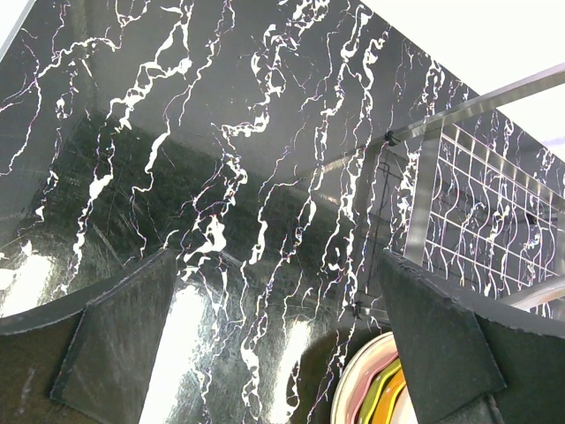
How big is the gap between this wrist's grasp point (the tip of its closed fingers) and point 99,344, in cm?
7.9

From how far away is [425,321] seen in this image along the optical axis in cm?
10.4

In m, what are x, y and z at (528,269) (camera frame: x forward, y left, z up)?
(0.648, -0.465, -0.104)

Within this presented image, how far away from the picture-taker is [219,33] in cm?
40.6

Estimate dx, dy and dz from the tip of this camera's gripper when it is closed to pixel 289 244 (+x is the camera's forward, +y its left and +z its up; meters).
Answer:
(0.270, -0.008, -0.016)

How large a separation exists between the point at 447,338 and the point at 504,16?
0.580 metres

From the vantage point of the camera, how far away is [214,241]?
377mm

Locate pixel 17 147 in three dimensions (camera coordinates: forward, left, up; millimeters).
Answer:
(304, 238, 61)

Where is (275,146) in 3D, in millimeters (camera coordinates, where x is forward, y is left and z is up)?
(425, 10, 85)

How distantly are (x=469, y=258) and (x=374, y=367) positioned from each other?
0.908 feet

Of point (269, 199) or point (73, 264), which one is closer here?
point (73, 264)

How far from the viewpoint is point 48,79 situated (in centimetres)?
32.0

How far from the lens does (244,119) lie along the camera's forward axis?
409 millimetres

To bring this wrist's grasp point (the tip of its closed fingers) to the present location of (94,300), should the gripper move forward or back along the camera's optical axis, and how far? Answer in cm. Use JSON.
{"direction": "back", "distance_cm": 6.1}

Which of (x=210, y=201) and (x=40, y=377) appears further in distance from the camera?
(x=210, y=201)

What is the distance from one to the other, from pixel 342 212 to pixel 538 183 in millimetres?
381

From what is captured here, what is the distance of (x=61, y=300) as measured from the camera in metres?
0.090

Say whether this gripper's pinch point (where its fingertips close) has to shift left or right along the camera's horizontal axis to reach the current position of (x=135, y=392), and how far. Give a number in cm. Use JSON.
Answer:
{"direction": "left", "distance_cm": 4.5}

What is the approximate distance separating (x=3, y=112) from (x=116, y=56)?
11.6 centimetres

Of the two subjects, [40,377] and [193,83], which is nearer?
[40,377]

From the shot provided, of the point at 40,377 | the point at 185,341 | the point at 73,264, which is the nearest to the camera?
the point at 40,377

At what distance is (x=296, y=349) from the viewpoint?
1.342 feet

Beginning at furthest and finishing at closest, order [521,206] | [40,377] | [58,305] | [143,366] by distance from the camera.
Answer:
[521,206], [143,366], [58,305], [40,377]

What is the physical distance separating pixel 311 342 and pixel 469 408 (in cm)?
35.5

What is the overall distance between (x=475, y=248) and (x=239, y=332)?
0.432 meters

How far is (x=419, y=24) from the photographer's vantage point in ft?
1.757

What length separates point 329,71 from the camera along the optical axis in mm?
477
